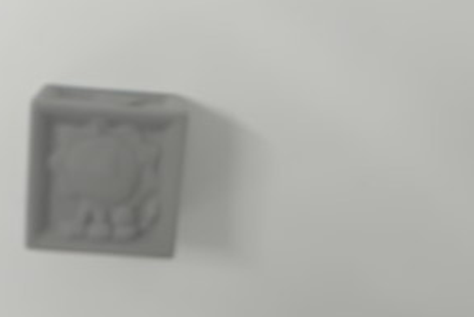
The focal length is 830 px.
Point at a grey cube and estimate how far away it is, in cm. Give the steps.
Location: (107, 148)
Edge pixels: (30, 165), (180, 177)
Size in pixels = √((180 - 30)² + (177 - 165)²) = 150 px
True size ≈ 5.3 cm
Depth = focal length × true size / size in pixels = 830 × 5.3 / 150 = 29.3 cm
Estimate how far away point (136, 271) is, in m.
0.353
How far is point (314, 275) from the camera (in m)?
0.354
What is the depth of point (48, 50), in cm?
32.8
